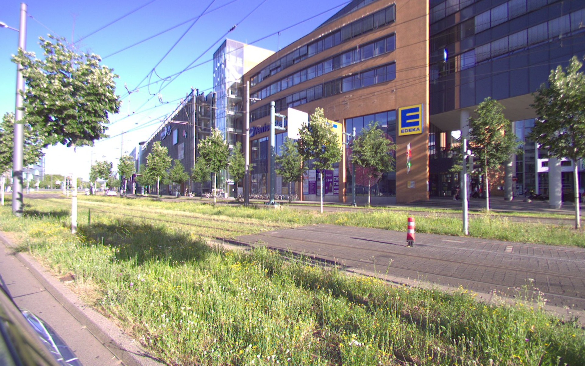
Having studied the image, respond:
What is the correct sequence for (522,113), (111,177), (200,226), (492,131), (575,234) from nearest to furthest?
1. (575,234)
2. (200,226)
3. (492,131)
4. (522,113)
5. (111,177)

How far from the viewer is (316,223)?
14.7 m

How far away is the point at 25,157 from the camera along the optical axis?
53.7ft

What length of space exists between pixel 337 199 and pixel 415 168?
10735 millimetres

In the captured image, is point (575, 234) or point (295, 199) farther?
point (295, 199)

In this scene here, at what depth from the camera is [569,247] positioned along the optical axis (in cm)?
882

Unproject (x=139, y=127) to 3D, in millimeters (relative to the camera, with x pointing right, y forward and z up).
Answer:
(-12214, 25014, 4326)

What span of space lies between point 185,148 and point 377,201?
2201 inches

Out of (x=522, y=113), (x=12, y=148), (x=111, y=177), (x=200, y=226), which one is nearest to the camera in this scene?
(x=200, y=226)

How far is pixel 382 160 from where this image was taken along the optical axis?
28.2 metres

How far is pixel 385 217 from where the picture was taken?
49.4ft

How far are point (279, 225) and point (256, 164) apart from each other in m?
41.0

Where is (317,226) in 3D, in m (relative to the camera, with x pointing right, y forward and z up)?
(1.38, 14.03, -1.98)

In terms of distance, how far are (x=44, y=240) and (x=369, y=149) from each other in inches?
933

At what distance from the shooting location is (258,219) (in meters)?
17.2

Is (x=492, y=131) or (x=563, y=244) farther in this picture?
(x=492, y=131)

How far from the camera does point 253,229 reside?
12.7 metres

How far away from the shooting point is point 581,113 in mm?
12007

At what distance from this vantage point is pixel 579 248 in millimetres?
8685

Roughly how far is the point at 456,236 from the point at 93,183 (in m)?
63.6

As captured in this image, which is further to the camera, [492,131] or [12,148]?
[492,131]

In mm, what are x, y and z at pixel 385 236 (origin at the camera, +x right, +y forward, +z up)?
(3416, 10673, -1860)

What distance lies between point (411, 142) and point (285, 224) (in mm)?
23661
